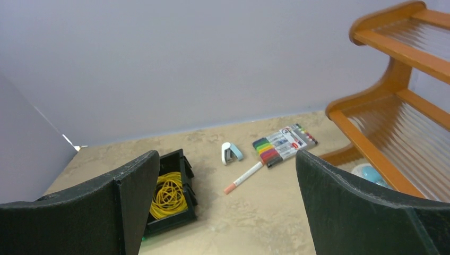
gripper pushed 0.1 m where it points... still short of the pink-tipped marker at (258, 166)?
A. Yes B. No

A

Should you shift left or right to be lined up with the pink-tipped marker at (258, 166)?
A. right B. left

A

